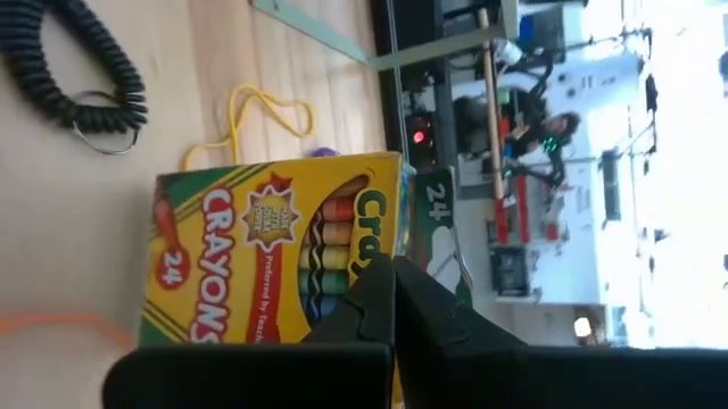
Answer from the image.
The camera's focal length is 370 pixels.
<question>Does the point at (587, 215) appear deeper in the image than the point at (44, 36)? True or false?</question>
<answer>true</answer>
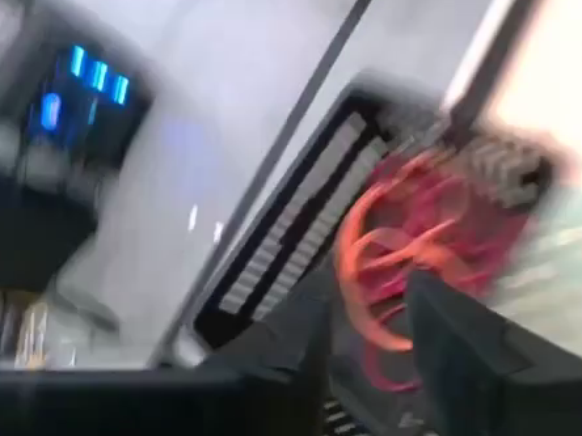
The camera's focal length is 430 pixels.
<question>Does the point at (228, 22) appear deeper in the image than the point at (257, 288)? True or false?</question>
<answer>true</answer>
